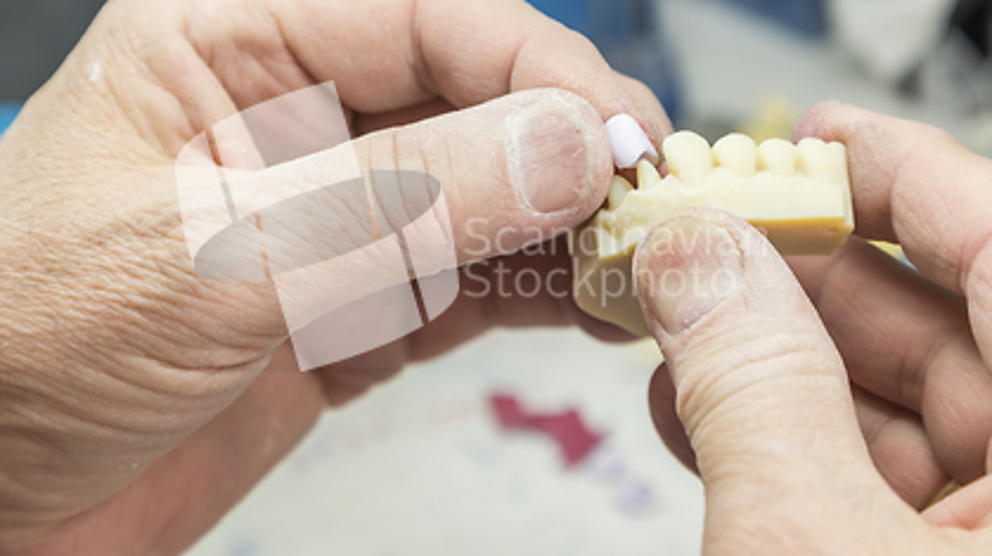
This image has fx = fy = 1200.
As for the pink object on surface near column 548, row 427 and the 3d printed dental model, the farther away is the pink object on surface.
